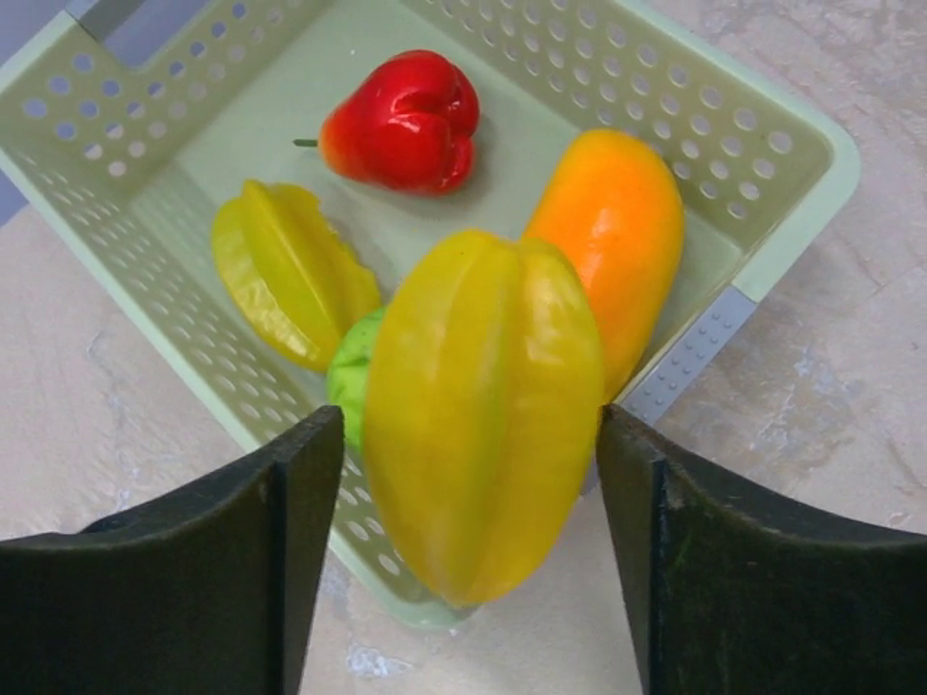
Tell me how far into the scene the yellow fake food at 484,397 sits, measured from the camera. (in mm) 121 mm.
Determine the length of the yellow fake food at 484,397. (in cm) 9.0 cm.
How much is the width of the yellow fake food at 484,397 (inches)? 2.2 in.
